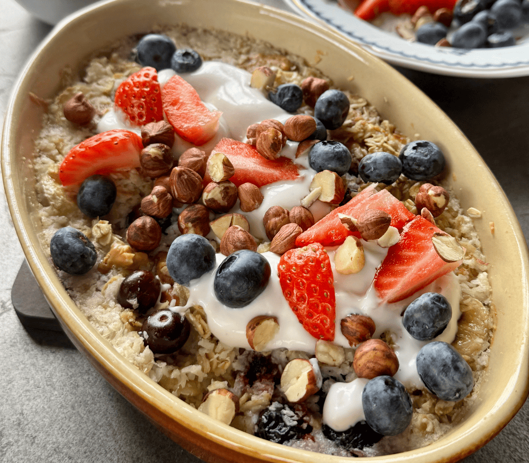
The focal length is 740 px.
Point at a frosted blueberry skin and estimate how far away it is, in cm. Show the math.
Position in the image: (444, 371)
Endpoints: (423, 346), (465, 396)
Size in the image = sqrt((465 - 423)**2 + (396 - 346)**2) = 65 px
True size ~ 1.8 cm
Depth = focal length * true size / size in the image = 740 * 1.8 / 65 = 20.5 cm
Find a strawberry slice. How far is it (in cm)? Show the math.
Position in the image: (354, 209)
Endpoints: (295, 240), (399, 201)
Size in the image = sqrt((399 - 295)**2 + (240 - 201)**2) = 111 px
True size ~ 3.5 cm
Depth = focal length * true size / size in the image = 740 * 3.5 / 111 = 23.3 cm
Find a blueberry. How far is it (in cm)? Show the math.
Position in the image: (353, 436)
Endpoints: (323, 434), (382, 437)
Size in the image = sqrt((382 - 323)**2 + (437 - 434)**2) = 59 px
True size ~ 1.6 cm
Depth = focal length * true size / size in the image = 740 * 1.6 / 59 = 20.1 cm
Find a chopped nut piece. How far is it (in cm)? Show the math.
Position in the image: (261, 331)
Endpoints: (251, 346), (272, 316)
Size in the image = sqrt((272 - 251)**2 + (346 - 316)**2) = 37 px
True size ~ 1.1 cm
Depth = focal length * true size / size in the image = 740 * 1.1 / 37 = 22.0 cm
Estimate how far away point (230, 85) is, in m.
0.280
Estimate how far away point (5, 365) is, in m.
0.245
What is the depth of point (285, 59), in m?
0.298
